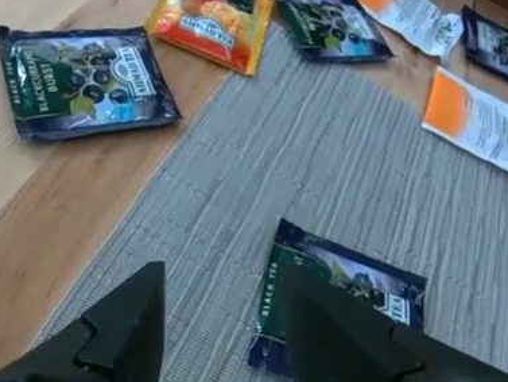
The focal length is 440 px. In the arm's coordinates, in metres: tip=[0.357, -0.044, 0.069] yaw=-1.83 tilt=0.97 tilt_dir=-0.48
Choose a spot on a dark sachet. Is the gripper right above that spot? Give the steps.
Dark sachet: at (85, 80)
Spot straight below the gripper: (166, 352)
Gap right in the image ≈ -0.047 m
Gap up in the image ≈ 0.118 m
Image right, in the arm's axes = (cos(yaw), sin(yaw)) = (cos(-1.83), sin(-1.83)) = (-0.256, -0.967)
Image up, in the arm's axes = (-sin(yaw), cos(yaw)) = (0.967, -0.256)
Move = gap right × image right + gap up × image up = -0.047 × (-0.256, -0.967) + 0.118 × (0.967, -0.256) = (0.126, 0.015) m
Goal = tip + move = (0.357, -0.044) + (0.126, 0.015) = (0.483, -0.029) m
Distance to move = √(0.126² + 0.015²) = 0.127 m
Lined up (within 0.02 m)? 0.127 ≥ 0.02, so no
